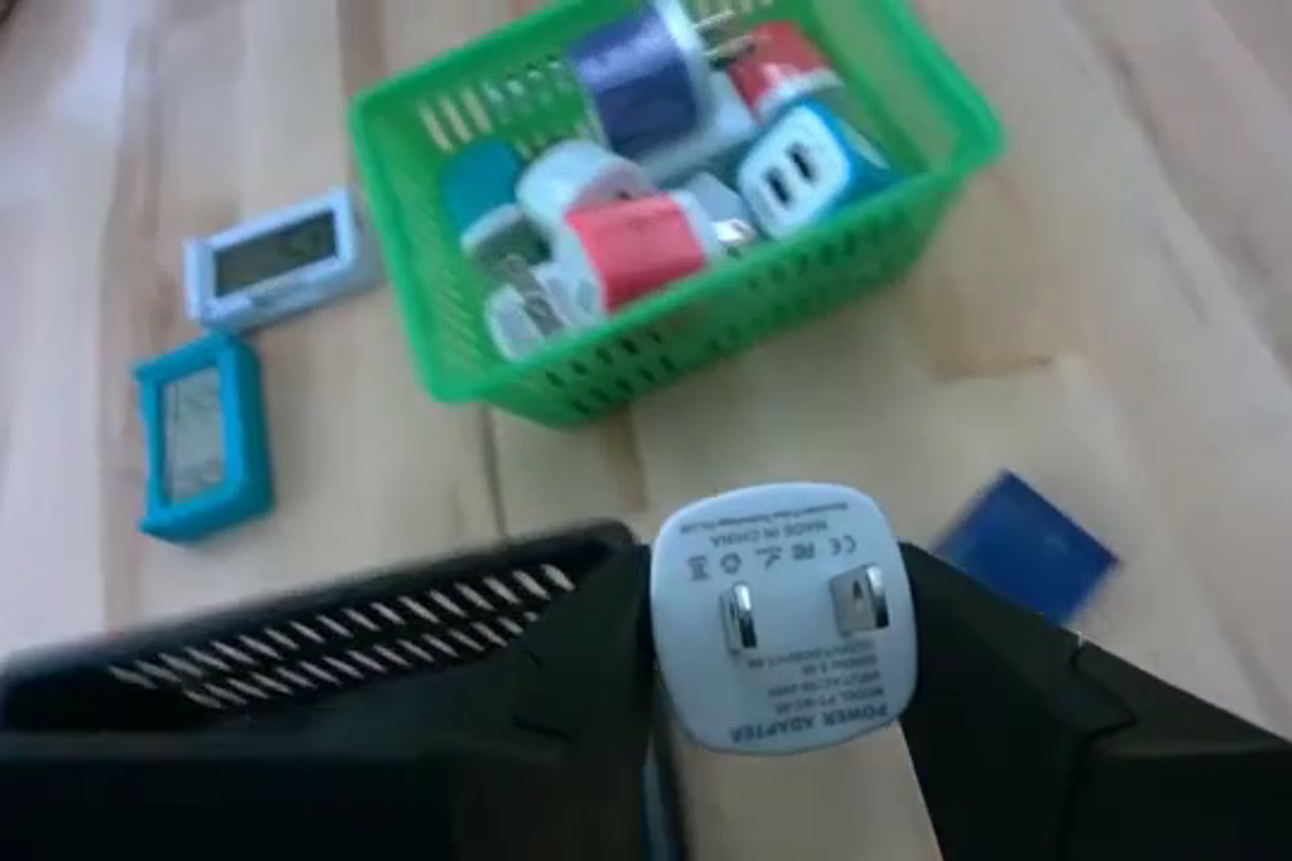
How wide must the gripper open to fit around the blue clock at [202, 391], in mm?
approx. 35 mm
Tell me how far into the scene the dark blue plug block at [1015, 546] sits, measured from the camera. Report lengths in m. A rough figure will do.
approx. 0.18 m
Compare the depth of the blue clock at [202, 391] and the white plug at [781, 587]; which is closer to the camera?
the white plug
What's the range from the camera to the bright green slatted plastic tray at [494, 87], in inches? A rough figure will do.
approx. 9 in
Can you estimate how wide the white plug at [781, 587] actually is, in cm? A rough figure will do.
approx. 3 cm
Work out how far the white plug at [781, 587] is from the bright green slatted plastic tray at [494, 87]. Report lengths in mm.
approx. 202 mm
